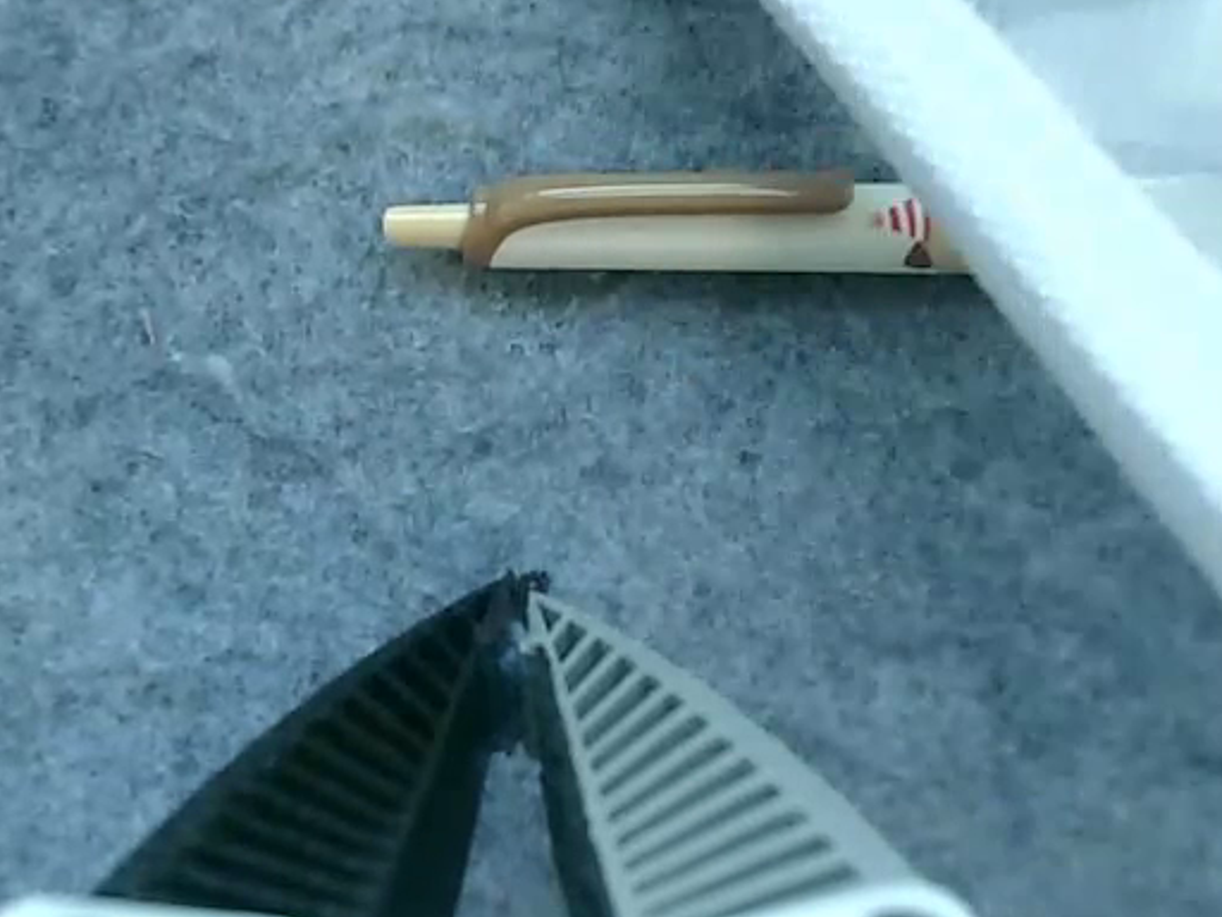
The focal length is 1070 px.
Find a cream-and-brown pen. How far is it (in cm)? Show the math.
Location: (669, 225)
Edges: (675, 271), (676, 173)
Apparent size = sqrt((676 - 675)^2 + (271 - 173)^2) = 98 px
Real size: about 1.5 cm
Distance = focal length * real size / apparent size = 1070 * 1.5 / 98 = 16.4 cm
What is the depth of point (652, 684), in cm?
11.0
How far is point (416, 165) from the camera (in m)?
0.18
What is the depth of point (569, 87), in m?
0.18
